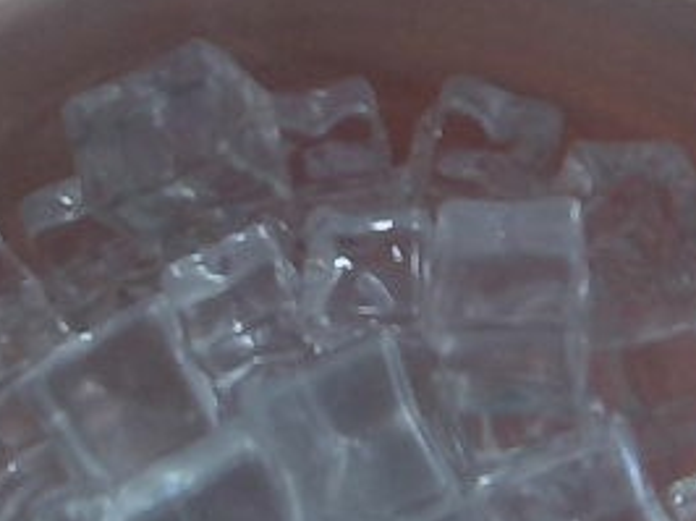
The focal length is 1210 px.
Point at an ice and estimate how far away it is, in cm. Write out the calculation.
Pixel: (487, 142)
Endpoints: (414, 138), (558, 138)
Apparent size = 558 − 414 = 144 px
Physical size ≈ 2.1 cm
Depth = focal length × physical size ÷ apparent size = 1210 × 2.1 ÷ 144 = 17.6 cm
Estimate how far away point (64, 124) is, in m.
0.172
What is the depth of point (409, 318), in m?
0.172
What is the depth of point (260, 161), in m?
0.173
